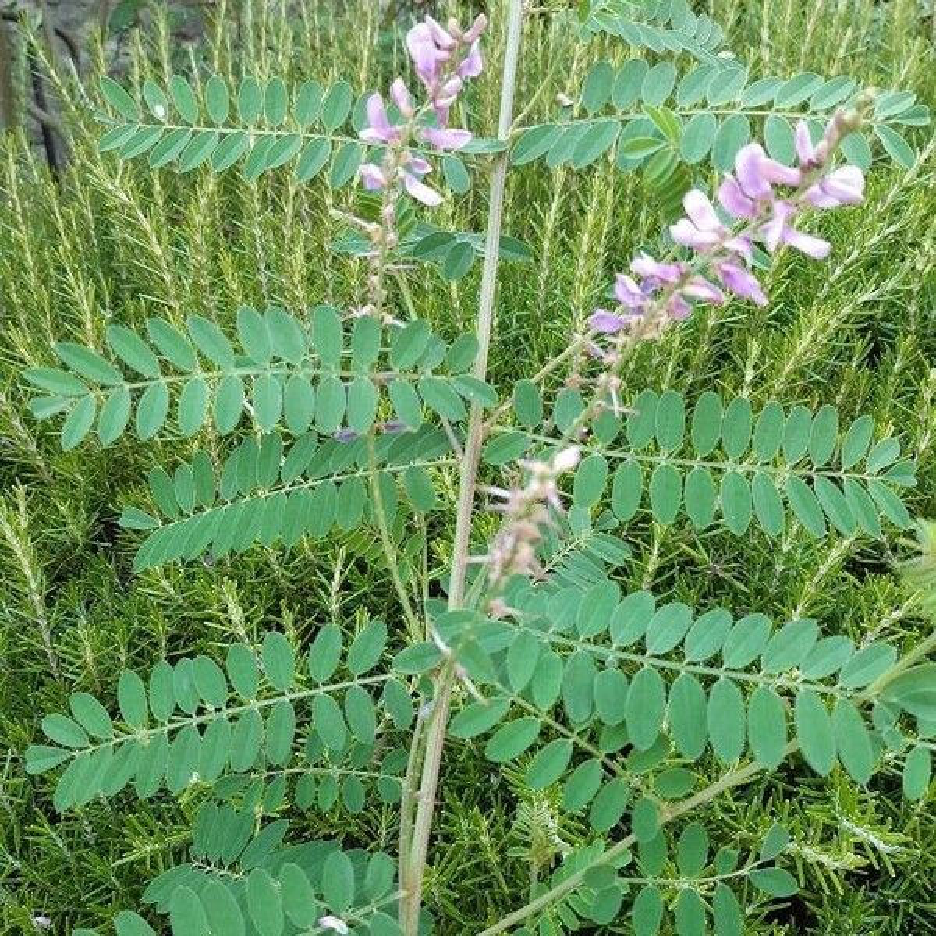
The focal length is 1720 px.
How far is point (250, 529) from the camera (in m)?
0.545
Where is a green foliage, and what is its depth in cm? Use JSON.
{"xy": [256, 376], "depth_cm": 51.5}
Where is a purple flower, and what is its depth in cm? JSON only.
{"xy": [838, 187], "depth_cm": 43.1}
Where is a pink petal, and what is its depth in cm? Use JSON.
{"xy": [425, 52], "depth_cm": 48.9}
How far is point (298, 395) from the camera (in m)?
0.509
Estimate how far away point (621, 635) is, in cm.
50.1
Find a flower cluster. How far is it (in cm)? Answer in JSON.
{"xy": [737, 233], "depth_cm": 46.4}
